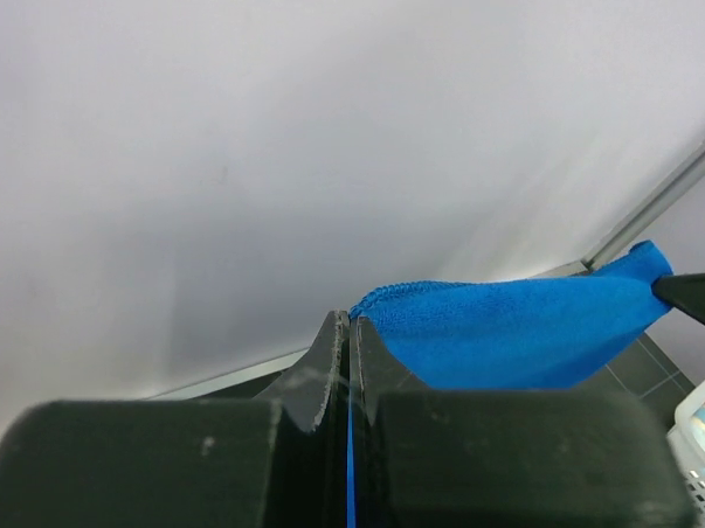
Prompt: Would you say point (690, 365) is behind point (173, 415), depth-wise, from the camera's view? Return a boolean.
Response: True

Prompt: Would you say point (525, 297) is behind point (537, 235), depth-wise, from the camera's view? Return a boolean.
Response: False

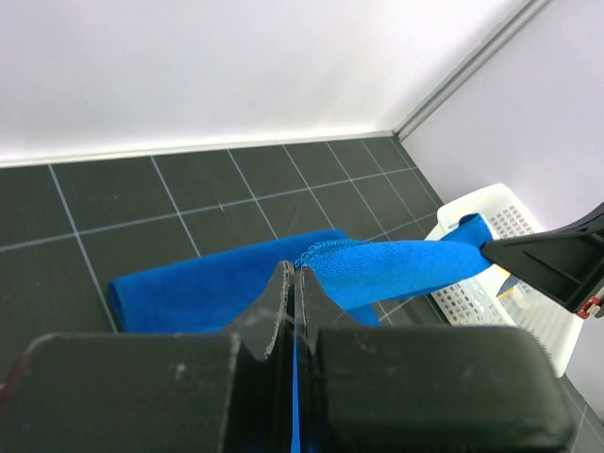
Prompt: Would you say point (229, 142) is behind point (19, 331), depth-wise, from the camera's view? Return a boolean.
Response: True

Prompt: Would you say point (159, 293) is behind point (557, 192), depth-wise, from the camera's view? Return a boolean.
Response: False

